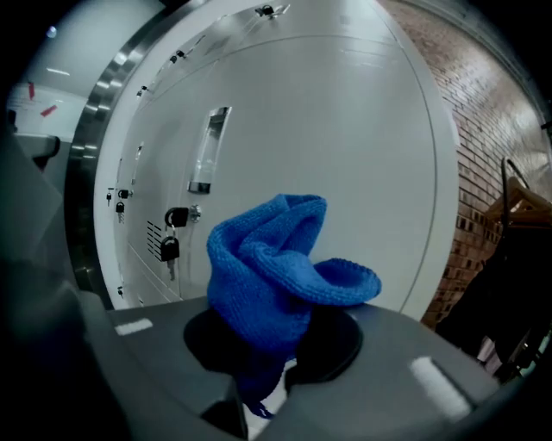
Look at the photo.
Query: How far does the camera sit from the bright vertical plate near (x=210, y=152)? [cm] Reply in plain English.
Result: From the viewpoint of this photo, the bright vertical plate near (x=210, y=152) is 12.8 centimeters away.
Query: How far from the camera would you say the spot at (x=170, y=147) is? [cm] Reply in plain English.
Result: The spot at (x=170, y=147) lies at roughly 15.7 centimeters from the camera.
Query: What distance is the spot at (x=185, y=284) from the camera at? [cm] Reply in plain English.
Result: Along the camera's viewing axis, the spot at (x=185, y=284) is 15.1 centimeters out.
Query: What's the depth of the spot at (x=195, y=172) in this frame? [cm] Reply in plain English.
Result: Along the camera's viewing axis, the spot at (x=195, y=172) is 13.6 centimeters out.
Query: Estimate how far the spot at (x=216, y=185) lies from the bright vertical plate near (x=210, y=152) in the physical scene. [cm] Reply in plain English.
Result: Straight-line distance, the bright vertical plate near (x=210, y=152) to the spot at (x=216, y=185): 4.3 centimeters.
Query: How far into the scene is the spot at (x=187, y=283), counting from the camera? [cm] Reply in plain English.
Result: Measured from the camera, the spot at (x=187, y=283) is 14.9 centimeters away.
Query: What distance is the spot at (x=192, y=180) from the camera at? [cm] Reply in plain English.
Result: From where the picture was taken, the spot at (x=192, y=180) is about 13.8 centimeters away.
